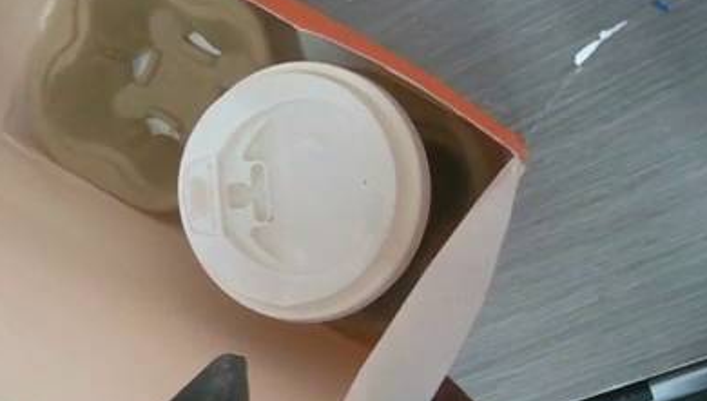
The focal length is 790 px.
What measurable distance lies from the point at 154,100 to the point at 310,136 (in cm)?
14.4

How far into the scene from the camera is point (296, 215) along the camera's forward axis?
0.875ft

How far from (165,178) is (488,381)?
18.2cm

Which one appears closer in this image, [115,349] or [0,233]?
[115,349]

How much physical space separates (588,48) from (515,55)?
0.103 feet

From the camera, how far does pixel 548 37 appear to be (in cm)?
35.8

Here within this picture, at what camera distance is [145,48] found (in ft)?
1.235

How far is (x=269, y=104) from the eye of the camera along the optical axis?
0.868 feet

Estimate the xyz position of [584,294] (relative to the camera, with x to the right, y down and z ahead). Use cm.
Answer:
(10.8, 4.4, 36.4)

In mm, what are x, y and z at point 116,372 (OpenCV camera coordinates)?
(-70, 51, 226)

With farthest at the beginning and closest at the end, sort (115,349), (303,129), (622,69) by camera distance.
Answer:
1. (622,69)
2. (303,129)
3. (115,349)

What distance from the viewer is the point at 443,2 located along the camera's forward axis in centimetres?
36.7

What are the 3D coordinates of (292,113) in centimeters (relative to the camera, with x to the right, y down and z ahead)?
(-2.0, -2.8, 26.4)

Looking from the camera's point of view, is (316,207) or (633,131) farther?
(633,131)

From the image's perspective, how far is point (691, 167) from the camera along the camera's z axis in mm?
349

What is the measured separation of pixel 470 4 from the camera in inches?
14.34

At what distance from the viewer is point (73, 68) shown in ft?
1.178

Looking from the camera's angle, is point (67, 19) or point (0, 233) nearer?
point (0, 233)

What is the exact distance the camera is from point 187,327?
0.907 ft

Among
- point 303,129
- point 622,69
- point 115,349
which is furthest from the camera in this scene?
point 622,69

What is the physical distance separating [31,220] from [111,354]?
80 millimetres

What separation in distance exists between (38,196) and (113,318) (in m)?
0.084
